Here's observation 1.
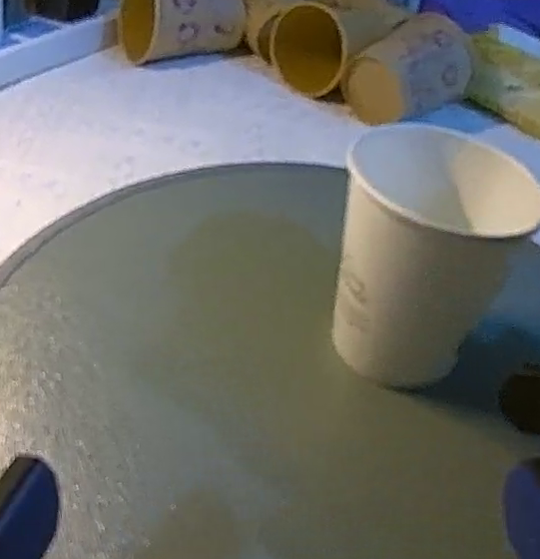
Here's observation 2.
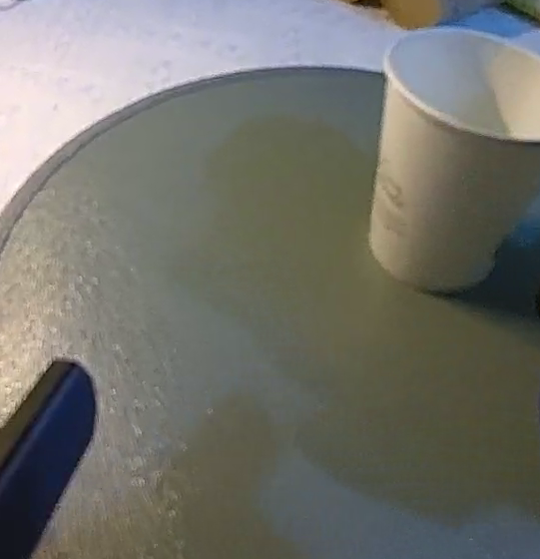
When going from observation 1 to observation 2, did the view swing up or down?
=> down
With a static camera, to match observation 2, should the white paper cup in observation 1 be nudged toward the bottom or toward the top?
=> toward the top
